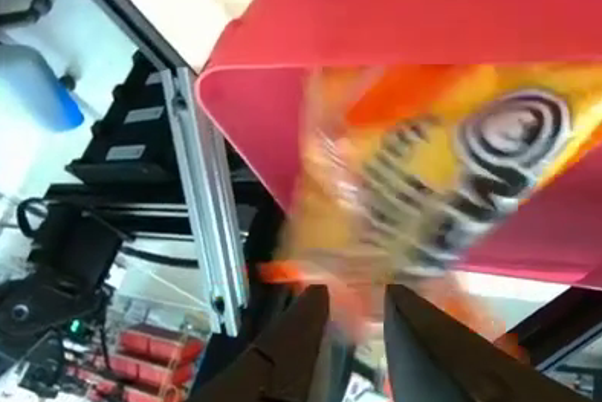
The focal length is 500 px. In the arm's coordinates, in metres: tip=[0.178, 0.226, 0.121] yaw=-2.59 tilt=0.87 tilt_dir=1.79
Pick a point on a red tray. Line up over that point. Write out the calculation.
Red tray: pixel (375, 8)
Going straight down, the gripper lands at: (400, 217)
Gap right in the picture ≈ -0.025 m
Gap up in the picture ≈ 0.009 m
Picture right, in the arm's axes = (cos(yaw), sin(yaw)) = (cos(-2.59), sin(-2.59)) = (-0.852, -0.524)
Picture up, in the arm's axes = (-sin(yaw), cos(yaw)) = (0.524, -0.852)
Move = gap right * picture right + gap up * picture up = -0.025 * (-0.852, -0.524) + 0.009 * (0.524, -0.852) = (0.026, 0.005) m
Goal = tip + move = (0.178, 0.226) + (0.026, 0.005) = (0.204, 0.231) m
Length of the move = sqrt(0.026^2 + 0.005^2) = 0.026 m
Already lined up (within 0.02 m)? 0.026 >= 0.02, so no
